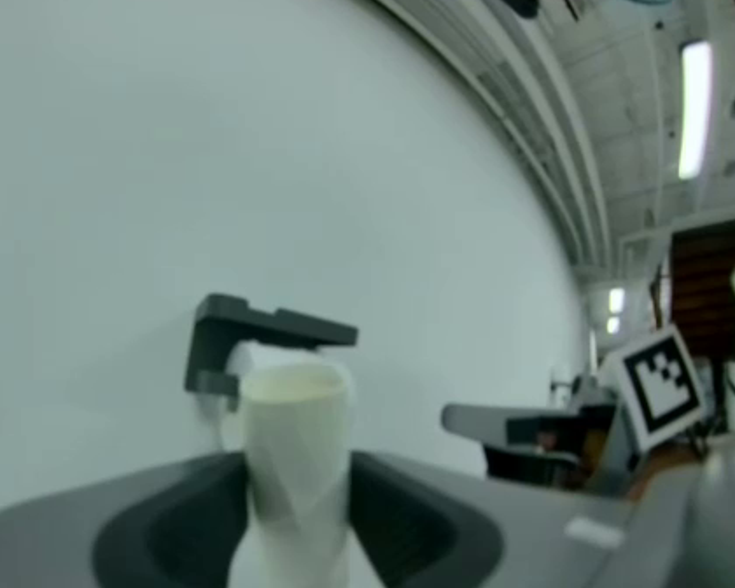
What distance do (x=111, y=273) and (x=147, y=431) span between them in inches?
7.03

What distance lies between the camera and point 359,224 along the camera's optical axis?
0.46 m

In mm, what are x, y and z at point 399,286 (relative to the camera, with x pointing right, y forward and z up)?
(60, 502, 15)

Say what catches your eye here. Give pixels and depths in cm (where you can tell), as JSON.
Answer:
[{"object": "holder", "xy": [259, 336]}, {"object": "tube", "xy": [298, 473], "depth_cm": 8.2}]

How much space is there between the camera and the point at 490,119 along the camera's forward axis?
1374 mm

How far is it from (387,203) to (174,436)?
523 mm

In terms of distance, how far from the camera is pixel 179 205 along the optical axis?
26.1 centimetres

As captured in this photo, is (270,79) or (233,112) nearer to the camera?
(233,112)

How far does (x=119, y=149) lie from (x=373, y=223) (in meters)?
0.41

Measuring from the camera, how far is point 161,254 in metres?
0.24

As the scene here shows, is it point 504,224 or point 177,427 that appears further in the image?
point 504,224

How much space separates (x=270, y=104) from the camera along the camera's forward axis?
38.6cm

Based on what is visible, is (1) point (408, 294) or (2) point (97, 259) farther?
(1) point (408, 294)

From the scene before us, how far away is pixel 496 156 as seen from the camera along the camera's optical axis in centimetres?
119.2

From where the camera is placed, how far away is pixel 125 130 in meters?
0.22

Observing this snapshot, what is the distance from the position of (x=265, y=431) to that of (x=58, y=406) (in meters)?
0.27

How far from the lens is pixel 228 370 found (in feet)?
0.85

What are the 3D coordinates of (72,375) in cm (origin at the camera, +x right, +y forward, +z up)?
(-28.6, 15.0, -7.6)
